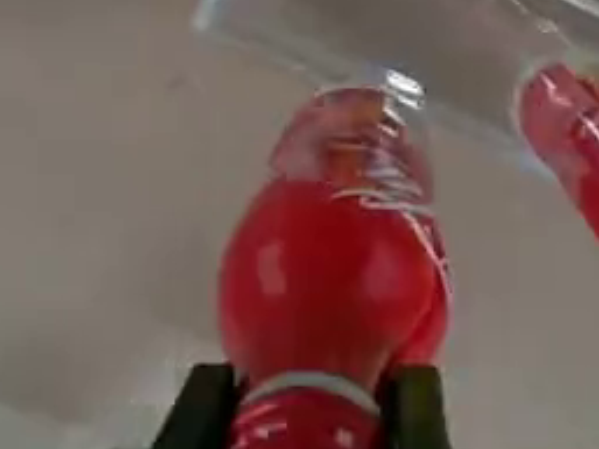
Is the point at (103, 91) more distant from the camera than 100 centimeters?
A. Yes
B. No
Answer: B
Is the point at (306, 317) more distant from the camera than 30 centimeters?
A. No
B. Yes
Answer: A
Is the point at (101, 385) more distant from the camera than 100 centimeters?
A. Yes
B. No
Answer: B
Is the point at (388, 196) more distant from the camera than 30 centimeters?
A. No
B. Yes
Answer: A
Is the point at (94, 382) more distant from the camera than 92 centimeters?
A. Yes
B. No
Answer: B
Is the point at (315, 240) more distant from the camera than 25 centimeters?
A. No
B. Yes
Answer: A
